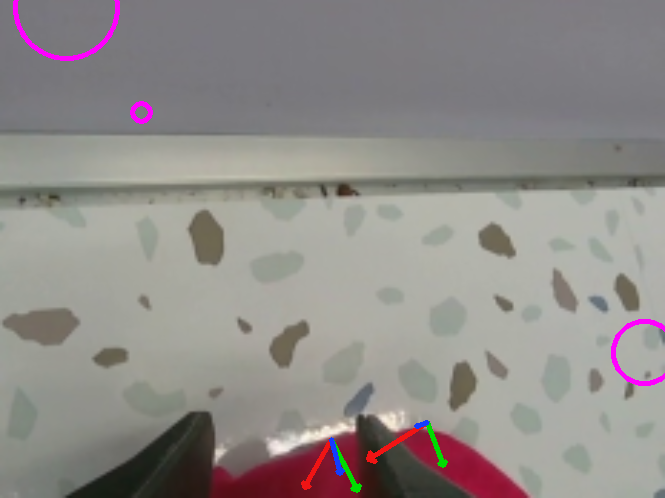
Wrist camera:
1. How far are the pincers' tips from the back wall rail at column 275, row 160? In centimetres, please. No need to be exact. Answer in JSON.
{"answer_cm": 12}
